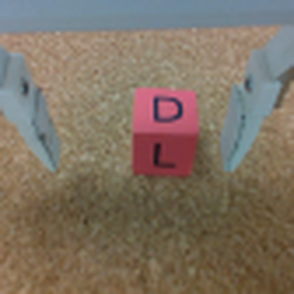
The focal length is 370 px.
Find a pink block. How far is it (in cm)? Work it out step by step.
Position in the image: (166, 124)
Endpoints: (166, 89), (166, 173)
Size in pixels = 173 - 89 = 84 px
Actual size ≈ 4.6 cm
Depth = focal length · actual size / size in pixels = 370 · 4.6 / 84 = 20.3 cm
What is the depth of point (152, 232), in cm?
18.9
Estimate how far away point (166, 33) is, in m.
0.302
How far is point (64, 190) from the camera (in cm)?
20.2
